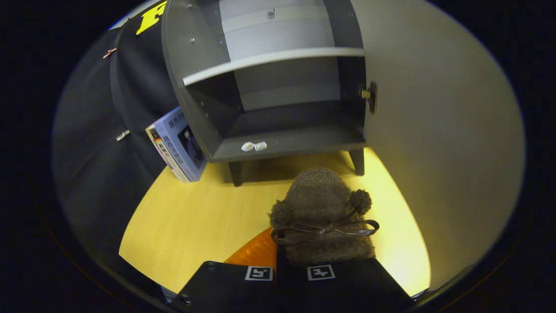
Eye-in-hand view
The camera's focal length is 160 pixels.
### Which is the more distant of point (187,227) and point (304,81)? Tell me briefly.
Point (304,81), I'd say.

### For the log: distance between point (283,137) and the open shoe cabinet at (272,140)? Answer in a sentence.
That's roughly 25 mm.

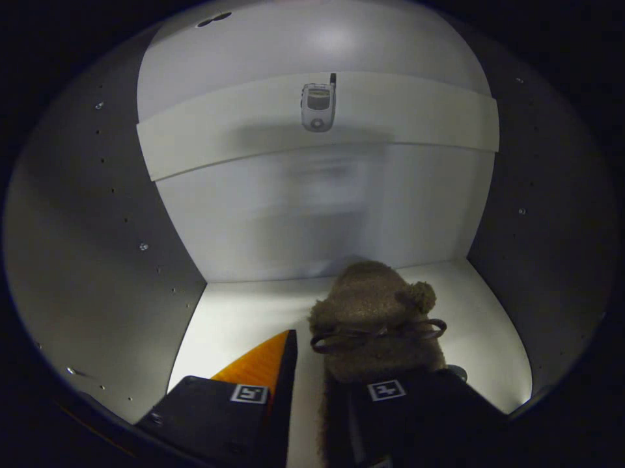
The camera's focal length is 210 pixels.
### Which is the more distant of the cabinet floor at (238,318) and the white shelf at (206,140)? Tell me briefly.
The cabinet floor, I'd say.

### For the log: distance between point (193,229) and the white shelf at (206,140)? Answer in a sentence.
That's roughly 104 mm.

